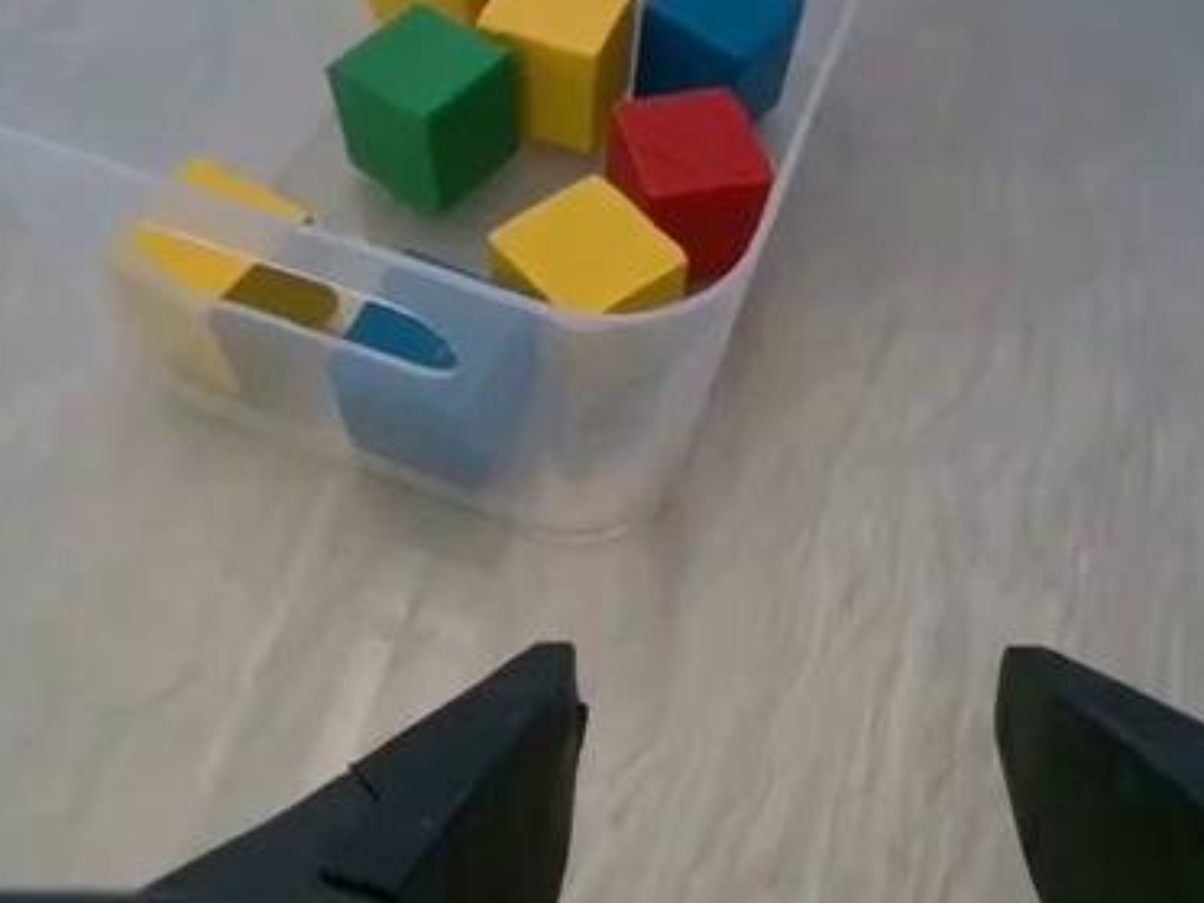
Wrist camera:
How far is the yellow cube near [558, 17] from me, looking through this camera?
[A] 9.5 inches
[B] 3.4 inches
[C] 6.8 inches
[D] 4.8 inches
[A]
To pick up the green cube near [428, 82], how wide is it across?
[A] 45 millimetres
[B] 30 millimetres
[A]
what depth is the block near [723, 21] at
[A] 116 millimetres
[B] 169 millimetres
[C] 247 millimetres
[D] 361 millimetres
[C]
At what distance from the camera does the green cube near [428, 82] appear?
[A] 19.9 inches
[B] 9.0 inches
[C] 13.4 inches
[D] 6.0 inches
[B]
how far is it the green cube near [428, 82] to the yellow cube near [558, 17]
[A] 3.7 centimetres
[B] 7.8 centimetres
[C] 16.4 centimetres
[A]
